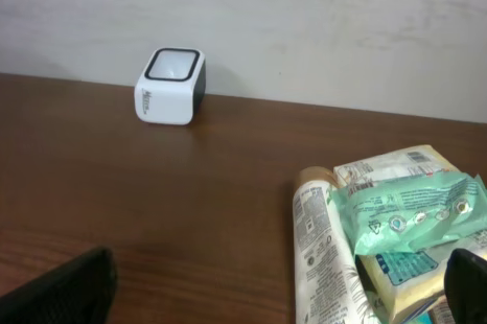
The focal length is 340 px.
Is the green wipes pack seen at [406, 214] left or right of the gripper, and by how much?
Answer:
0.096m to the right
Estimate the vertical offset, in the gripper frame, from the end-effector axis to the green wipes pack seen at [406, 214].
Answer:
0.088m down
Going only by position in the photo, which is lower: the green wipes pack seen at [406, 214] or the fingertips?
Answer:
The fingertips
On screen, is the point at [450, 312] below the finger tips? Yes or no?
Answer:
Yes
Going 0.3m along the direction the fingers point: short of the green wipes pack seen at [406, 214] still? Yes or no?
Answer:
No
